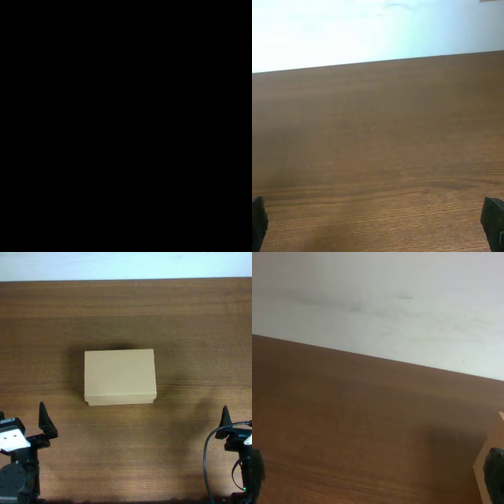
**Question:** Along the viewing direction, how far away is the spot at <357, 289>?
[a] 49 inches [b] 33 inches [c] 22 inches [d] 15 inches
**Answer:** [c]

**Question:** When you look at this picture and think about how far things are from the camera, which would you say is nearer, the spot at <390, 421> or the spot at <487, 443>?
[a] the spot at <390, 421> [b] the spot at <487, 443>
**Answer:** [b]

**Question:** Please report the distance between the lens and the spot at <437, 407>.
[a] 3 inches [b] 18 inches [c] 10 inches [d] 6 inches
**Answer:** [b]

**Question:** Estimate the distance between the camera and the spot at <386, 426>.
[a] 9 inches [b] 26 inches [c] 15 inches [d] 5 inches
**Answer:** [c]

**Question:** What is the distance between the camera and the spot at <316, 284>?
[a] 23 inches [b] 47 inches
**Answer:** [a]

